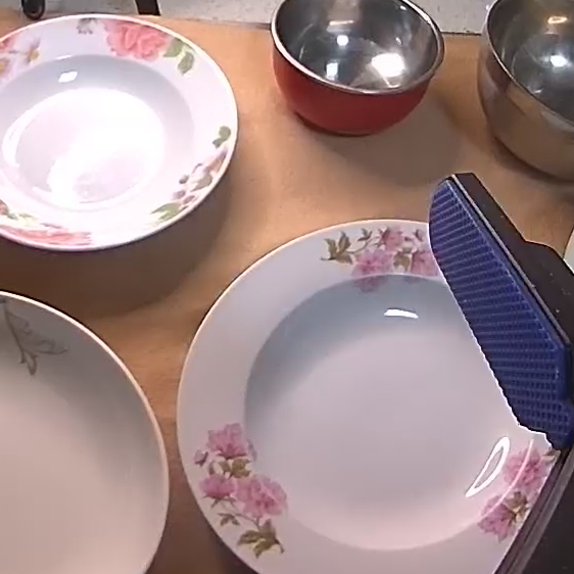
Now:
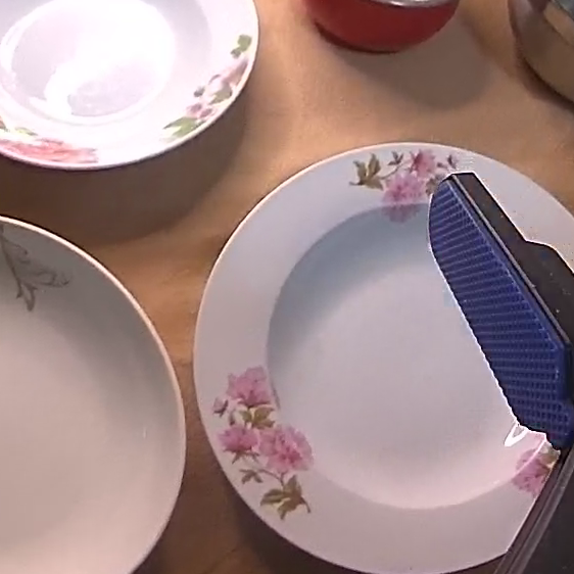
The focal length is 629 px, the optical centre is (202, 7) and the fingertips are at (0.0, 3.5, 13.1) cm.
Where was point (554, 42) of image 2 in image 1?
[518, 118]
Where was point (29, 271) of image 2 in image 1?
[31, 340]
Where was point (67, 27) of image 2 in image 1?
[65, 121]
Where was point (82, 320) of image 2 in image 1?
[77, 383]
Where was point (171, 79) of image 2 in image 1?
[159, 168]
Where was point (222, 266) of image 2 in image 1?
[203, 335]
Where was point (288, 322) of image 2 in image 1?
[264, 383]
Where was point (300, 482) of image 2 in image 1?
[274, 525]
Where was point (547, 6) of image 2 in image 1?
[510, 86]
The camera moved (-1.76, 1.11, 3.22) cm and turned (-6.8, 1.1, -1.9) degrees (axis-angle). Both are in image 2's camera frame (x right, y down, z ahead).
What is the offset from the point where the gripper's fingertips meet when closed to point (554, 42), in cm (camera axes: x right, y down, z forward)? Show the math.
Match in image 1: (518, 118)
Lens distortion: too large to triangulate
Depth by eye ≈ 30.8 cm
Right of the camera ≈ 19.4 cm
Down from the camera ≈ 1.9 cm
From the fingertips = (right, down, depth) − fingertips = (19.4, 1.9, 30.8) − (0.0, 3.5, 13.1) = (19.4, -1.6, 17.7) cm
Between the fingers? no
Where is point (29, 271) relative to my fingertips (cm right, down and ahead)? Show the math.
Match in image 1: (31, 340)
Lens distortion: too large to triangulate
Depth by eye ≈ 24.6 cm
Right of the camera ≈ -7.5 cm
Down from the camera ≈ 11.3 cm
From the fingertips = (right, down, depth) − fingertips = (-7.5, 11.3, 24.6) − (0.0, 3.5, 13.1) = (-7.5, 7.8, 11.5) cm
Between the fingers? no
